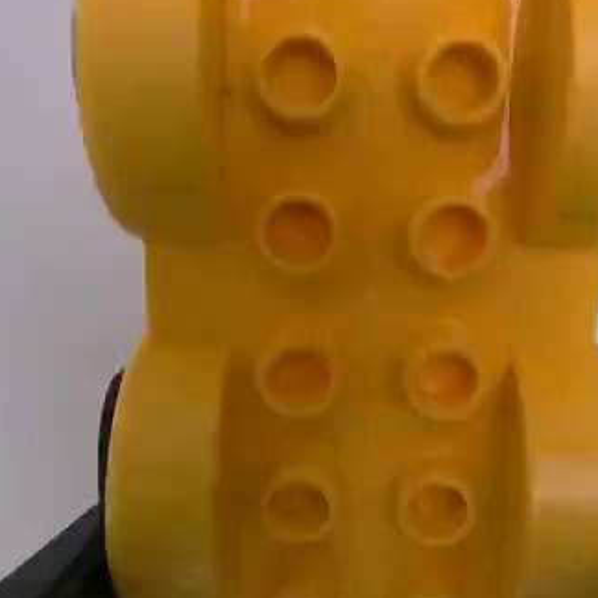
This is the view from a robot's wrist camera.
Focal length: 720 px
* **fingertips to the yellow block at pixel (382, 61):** 6cm
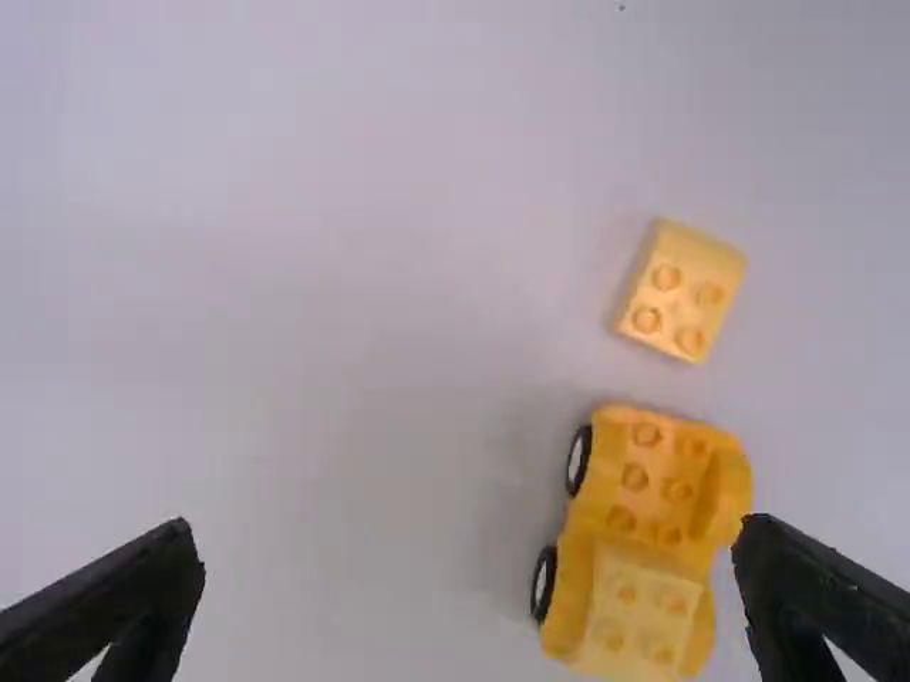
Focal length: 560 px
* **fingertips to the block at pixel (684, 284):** 13cm
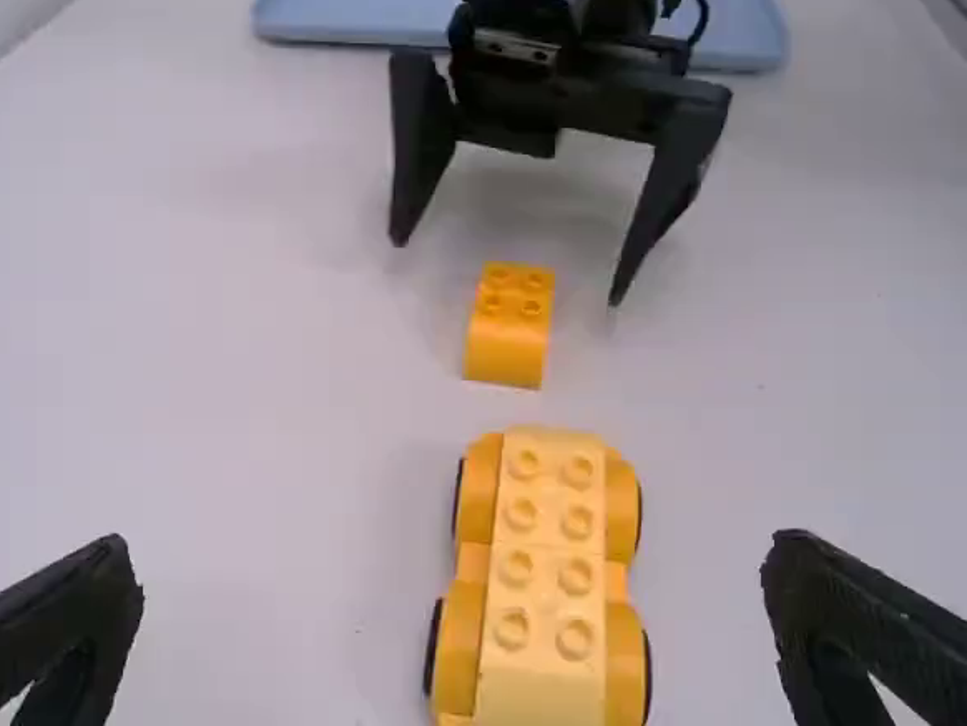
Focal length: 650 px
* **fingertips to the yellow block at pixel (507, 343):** 17cm
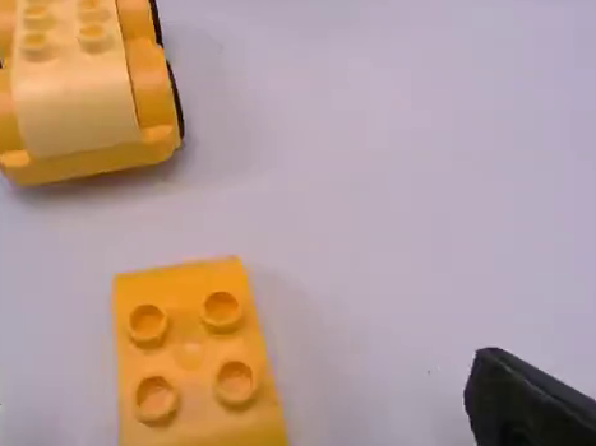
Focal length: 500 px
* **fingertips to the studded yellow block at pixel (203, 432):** 1cm
